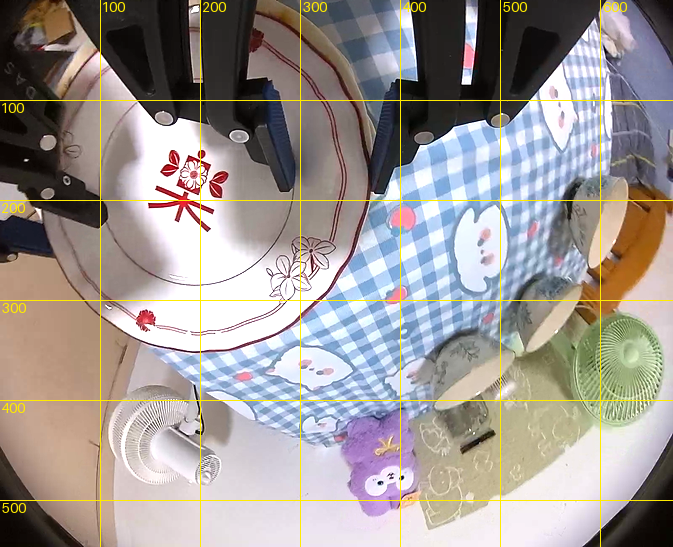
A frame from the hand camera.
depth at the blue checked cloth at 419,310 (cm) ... 26.0
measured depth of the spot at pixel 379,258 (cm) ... 21.0
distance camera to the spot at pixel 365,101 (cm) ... 14.3
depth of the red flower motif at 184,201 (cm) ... 12.5
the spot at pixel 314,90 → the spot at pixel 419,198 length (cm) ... 12.2
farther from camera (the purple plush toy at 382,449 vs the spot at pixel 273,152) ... purple plush toy at 382,449
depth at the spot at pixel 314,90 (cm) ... 9.4
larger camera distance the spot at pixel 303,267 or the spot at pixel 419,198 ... spot at pixel 419,198
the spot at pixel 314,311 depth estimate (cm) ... 22.4
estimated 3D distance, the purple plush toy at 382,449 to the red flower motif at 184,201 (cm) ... 46.2
